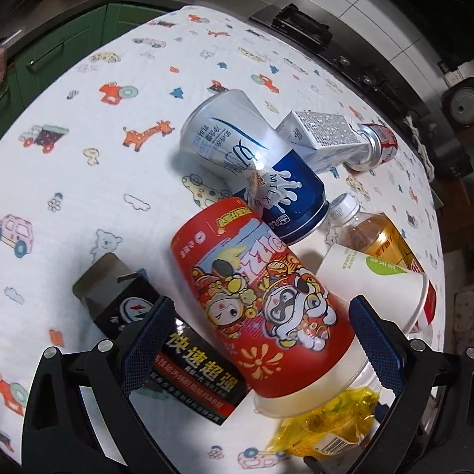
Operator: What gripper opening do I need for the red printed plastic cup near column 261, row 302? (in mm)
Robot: approx. 59mm
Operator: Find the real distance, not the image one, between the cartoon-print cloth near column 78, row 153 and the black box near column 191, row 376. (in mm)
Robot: approx. 186mm
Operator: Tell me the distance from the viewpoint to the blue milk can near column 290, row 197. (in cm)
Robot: approx. 13.3cm
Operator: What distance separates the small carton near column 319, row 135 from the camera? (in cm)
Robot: approx. 16.8cm
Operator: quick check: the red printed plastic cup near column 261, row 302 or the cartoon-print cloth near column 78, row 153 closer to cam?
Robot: the red printed plastic cup
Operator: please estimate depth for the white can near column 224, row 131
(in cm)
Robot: approx. 11.9cm
